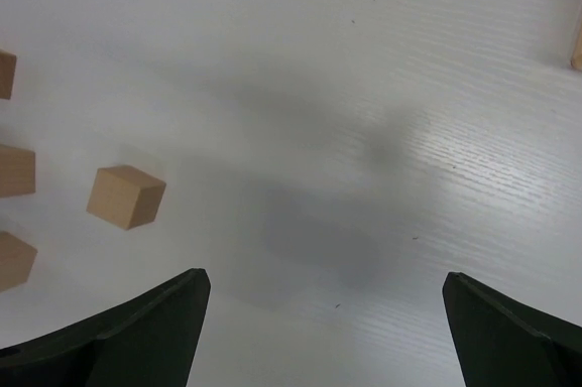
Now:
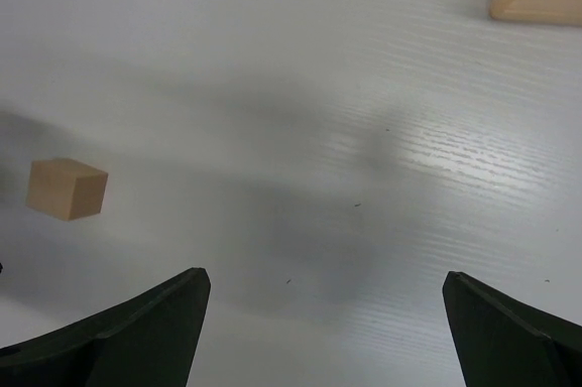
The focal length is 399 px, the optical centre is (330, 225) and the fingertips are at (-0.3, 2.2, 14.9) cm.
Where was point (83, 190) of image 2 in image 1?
[144, 200]
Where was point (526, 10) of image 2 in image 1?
out of view
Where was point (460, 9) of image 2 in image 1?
[541, 56]
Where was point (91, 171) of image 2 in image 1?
[151, 181]
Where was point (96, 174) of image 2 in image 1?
[156, 184]
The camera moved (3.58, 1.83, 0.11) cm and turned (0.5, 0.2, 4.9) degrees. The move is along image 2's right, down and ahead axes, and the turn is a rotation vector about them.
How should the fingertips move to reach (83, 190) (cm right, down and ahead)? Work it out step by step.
Match in image 1: (144, 200)
Lens distortion: small
Corrected for the turn = (144, 200) rotated by (-0.5, -0.2, -4.9) degrees = (141, 220)
Shift in x = 141 - 83 = 58 px
Pixels from centre = 141 - 330 = -189 px
Depth = (focal length * move right - pixels from centre * move ahead) / shift = (399 * 3.58 - (-189) * 0.11) / 58 = (1428.42 - (-20.79)) / 58 = 1449.21 / 58 = 25.0 cm
Right of the camera ~ -15.7 cm
Down from the camera ~ -2.2 cm
Offset = (right, down, depth) - fingertips = (-15.7, -2.2, 25.0) - (-0.3, 2.2, 14.9) = (-15.4, -4.4, 10.1) cm
Is that point where the fingertips would close? no
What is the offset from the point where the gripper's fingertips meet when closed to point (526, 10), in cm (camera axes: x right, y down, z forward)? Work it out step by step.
Match in image 1: out of view, so can't triangulate
Estimated depth ~ 19.6 cm
Right of the camera ~ 9.8 cm
Down from the camera ~ -10.8 cm
Offset = (right, down, depth) - fingertips = (9.8, -10.8, 19.6) - (-0.3, 2.2, 14.9) = (10.1, -13.0, 4.7) cm
Is that point where the fingertips would close? no
